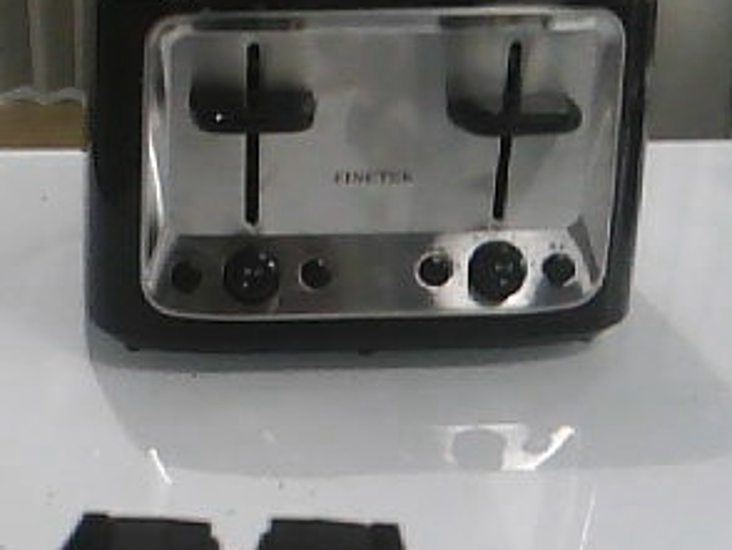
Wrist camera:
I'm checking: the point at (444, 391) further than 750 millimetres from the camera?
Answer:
No
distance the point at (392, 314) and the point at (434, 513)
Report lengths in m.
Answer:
Close to 0.126 metres.
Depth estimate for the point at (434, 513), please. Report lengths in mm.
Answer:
Roughly 468 millimetres.
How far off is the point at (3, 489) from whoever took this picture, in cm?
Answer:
It's roughly 46.3 centimetres from the lens.
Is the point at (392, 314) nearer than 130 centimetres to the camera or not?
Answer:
Yes
